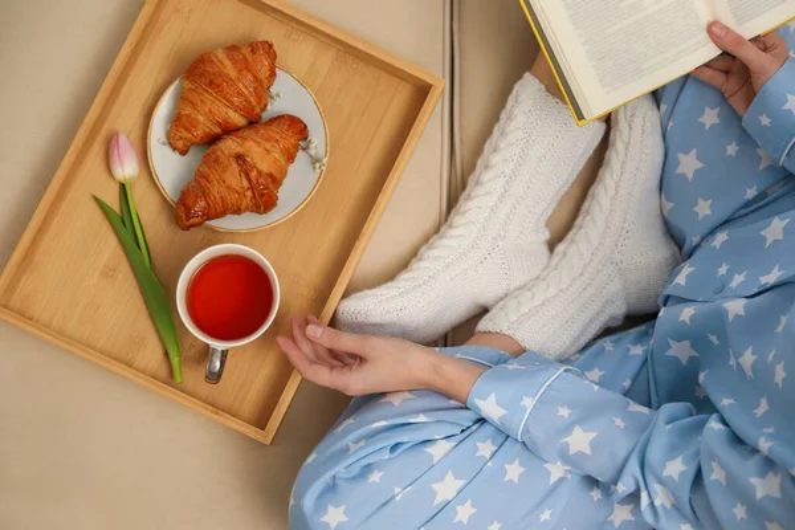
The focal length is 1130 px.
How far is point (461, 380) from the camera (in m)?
0.983
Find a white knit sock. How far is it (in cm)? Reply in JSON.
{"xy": [485, 225], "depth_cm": 109.4}
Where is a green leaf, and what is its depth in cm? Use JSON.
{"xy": [149, 289], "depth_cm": 103.0}
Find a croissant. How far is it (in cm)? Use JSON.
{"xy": [241, 172], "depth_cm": 100.4}
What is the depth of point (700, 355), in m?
1.002
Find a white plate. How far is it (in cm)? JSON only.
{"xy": [297, 174], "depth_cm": 105.9}
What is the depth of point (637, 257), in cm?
109.3
